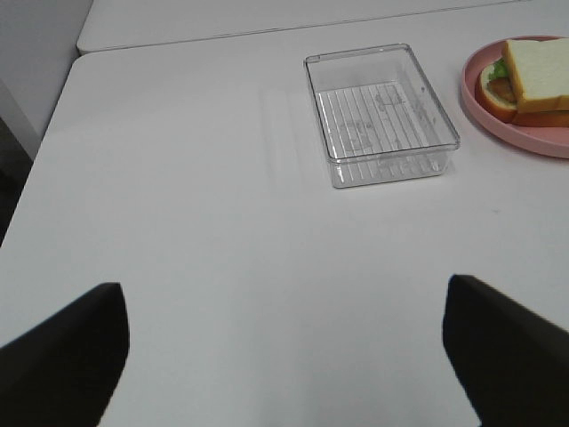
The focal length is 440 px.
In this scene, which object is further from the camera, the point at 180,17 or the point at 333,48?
the point at 180,17

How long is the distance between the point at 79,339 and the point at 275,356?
0.285 m

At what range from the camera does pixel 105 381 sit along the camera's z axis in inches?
4.19

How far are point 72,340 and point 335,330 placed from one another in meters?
0.302

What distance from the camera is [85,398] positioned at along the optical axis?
9.7 centimetres

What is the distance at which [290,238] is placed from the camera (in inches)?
17.04

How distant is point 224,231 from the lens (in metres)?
0.444

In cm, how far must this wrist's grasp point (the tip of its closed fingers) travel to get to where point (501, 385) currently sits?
5.4

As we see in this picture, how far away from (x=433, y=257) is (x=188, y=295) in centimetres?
22.8

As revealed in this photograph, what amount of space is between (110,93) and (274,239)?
1.137ft

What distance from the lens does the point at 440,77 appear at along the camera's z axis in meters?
0.585

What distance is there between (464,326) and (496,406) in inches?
0.74

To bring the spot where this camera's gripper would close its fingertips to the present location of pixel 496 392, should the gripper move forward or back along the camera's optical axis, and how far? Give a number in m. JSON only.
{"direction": "back", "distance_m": 0.024}

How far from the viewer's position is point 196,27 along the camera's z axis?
0.718 meters

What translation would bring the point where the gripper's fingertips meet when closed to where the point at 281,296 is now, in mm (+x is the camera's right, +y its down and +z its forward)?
(-1, 60, 272)

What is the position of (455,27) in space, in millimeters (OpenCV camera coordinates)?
(258, -249, 661)

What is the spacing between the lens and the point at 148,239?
1.458 feet

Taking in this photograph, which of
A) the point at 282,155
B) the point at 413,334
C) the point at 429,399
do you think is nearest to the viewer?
the point at 429,399

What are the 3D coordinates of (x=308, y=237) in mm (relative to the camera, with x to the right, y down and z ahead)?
(26, 43, 433)

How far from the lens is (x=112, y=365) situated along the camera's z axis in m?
0.110

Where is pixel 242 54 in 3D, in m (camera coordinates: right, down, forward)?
(-0.061, -0.208, 0.655)

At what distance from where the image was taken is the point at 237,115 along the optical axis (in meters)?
0.565

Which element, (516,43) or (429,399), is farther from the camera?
(516,43)

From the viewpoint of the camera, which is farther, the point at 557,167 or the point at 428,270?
the point at 557,167

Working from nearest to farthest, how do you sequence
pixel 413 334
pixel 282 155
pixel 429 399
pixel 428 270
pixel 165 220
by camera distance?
1. pixel 429 399
2. pixel 413 334
3. pixel 428 270
4. pixel 165 220
5. pixel 282 155

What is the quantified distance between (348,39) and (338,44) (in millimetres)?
19

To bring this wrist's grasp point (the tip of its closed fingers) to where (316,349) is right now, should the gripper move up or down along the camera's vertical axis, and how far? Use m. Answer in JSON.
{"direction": "down", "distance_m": 0.095}
